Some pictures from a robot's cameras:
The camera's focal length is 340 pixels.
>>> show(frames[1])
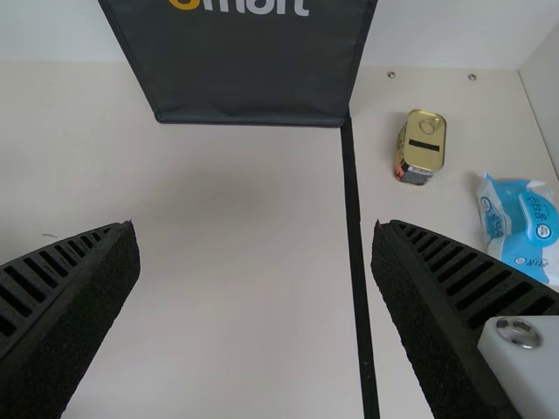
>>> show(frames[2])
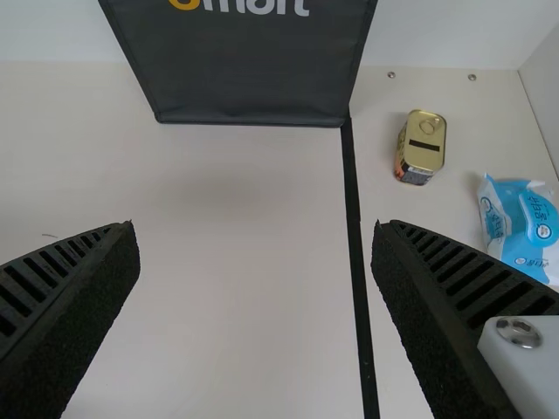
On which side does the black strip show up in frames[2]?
right

